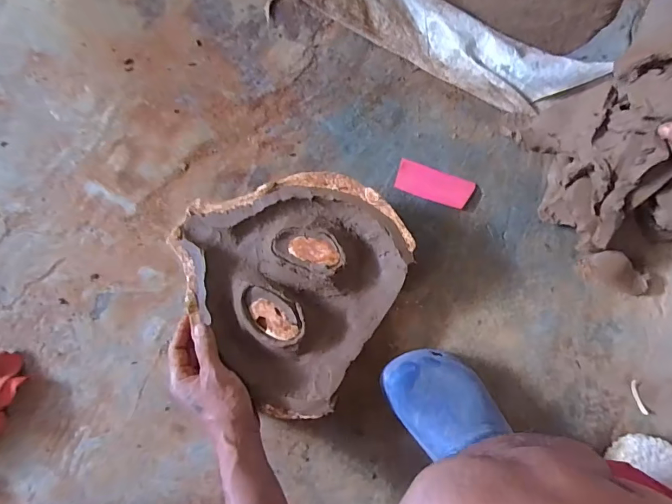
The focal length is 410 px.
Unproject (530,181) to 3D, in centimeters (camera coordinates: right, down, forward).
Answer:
(28.5, -10.4, 58.5)

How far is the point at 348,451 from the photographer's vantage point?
1.738ft

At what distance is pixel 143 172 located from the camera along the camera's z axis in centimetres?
57.0

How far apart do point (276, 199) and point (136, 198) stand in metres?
0.195

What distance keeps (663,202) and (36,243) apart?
774 millimetres

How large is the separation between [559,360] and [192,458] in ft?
1.629

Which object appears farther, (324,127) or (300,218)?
(324,127)

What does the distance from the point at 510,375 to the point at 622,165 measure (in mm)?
300

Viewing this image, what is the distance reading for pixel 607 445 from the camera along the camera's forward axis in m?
0.527

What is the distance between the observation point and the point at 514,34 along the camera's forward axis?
0.591m

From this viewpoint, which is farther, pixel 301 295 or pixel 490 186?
pixel 490 186

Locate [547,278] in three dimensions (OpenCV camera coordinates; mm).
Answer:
(299, 37, 562)

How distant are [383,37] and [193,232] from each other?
1.274 ft

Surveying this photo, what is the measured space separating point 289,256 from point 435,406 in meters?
0.250

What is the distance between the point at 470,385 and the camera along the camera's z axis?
49.4cm

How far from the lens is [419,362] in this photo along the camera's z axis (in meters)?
0.498

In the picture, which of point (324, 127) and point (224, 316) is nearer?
point (224, 316)

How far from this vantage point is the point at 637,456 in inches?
19.38

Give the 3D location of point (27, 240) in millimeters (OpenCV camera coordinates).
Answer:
(-383, -14, 546)

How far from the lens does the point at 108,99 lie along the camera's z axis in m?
0.578

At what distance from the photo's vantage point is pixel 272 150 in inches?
22.89
